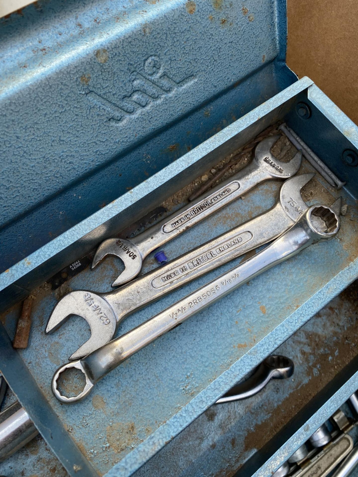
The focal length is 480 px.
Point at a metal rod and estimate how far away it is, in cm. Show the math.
Location: (310, 156)
Edges: (280, 125), (338, 188)
Size in the image = √((338 - 280)² + (188 - 125)²) = 86 px
True size ≈ 6.2 cm
Distance from the camera = focal length × true size / size in the image = 480 × 6.2 / 86 = 34.6 cm
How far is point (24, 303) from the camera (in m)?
0.311
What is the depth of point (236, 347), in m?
0.320
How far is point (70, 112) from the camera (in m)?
0.282
